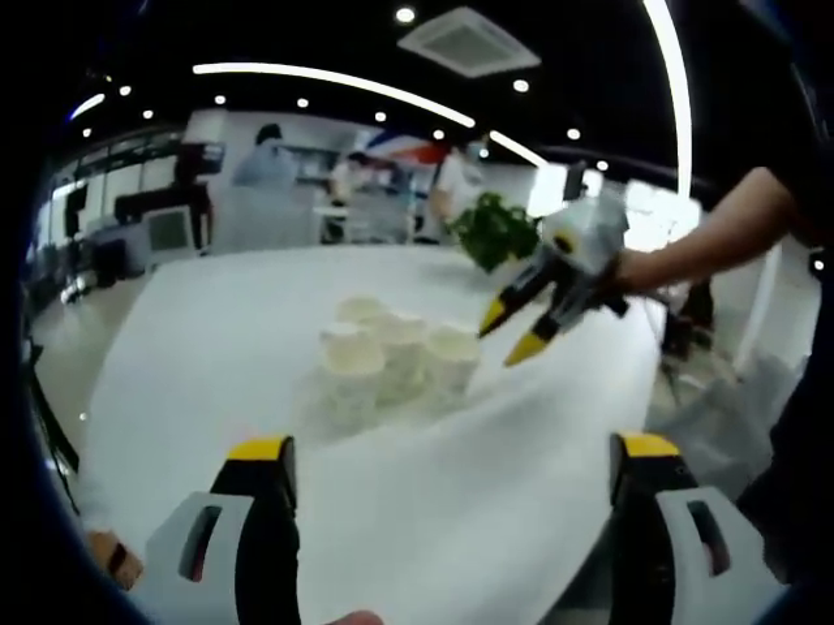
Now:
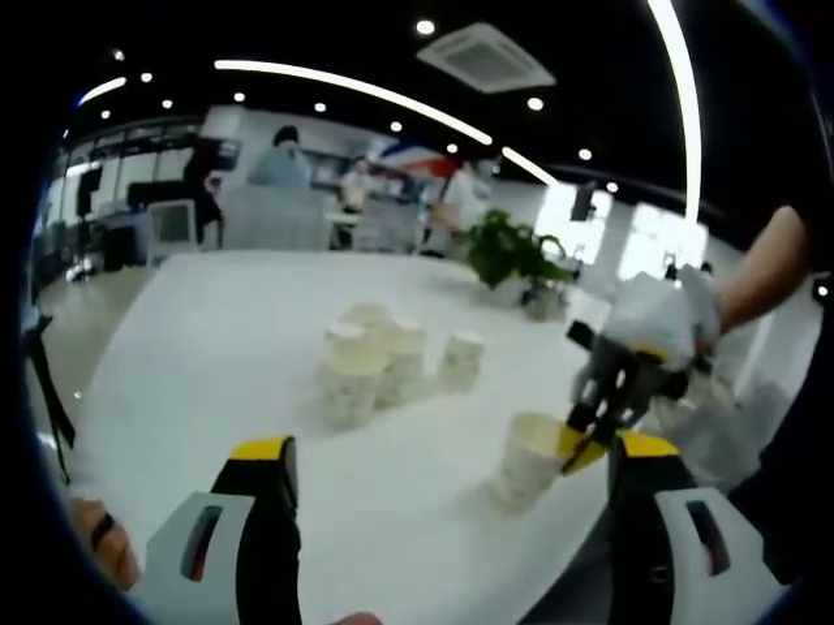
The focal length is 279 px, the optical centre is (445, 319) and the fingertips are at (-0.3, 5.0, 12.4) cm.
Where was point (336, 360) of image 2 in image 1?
[332, 362]
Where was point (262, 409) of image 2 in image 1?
[261, 416]
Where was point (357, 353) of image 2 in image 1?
[354, 352]
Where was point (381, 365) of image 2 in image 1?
[379, 362]
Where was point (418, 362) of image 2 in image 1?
[420, 354]
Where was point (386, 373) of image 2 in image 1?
[387, 368]
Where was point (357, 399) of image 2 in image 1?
[359, 400]
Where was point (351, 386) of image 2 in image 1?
[351, 387]
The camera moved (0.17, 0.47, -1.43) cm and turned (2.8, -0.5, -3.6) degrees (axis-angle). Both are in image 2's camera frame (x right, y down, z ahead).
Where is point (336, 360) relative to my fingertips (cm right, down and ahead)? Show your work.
Match in image 1: (332, 362)
Lens distortion: small
Without the rotation = (332, 362) rotated by (-2.8, 0.5, 3.6) degrees = (331, 369)
Parallax in y = 369 − 360 = 9 px, too small to triangulate
Depth ≈ 27.1 cm
Right of the camera ≈ -11.4 cm
Down from the camera ≈ 4.3 cm
Offset = (right, down, depth) − fingertips = (-11.4, 4.3, 27.1) − (-0.3, 5.0, 12.4) = (-11.1, -0.7, 14.7) cm
Between the fingers? no
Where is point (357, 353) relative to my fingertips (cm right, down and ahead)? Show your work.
Match in image 1: (354, 352)
Lens distortion: small
Without the rotation = (354, 352) rotated by (-2.8, 0.5, 3.6) degrees = (354, 360)
Parallax in y = 360 − 353 = 7 px, too small to triangulate
Depth ≈ 29.1 cm
Right of the camera ≈ -9.6 cm
Down from the camera ≈ 3.7 cm
Offset = (right, down, depth) − fingertips = (-9.6, 3.7, 29.1) − (-0.3, 5.0, 12.4) = (-9.3, -1.3, 16.7) cm
Between the fingers? no
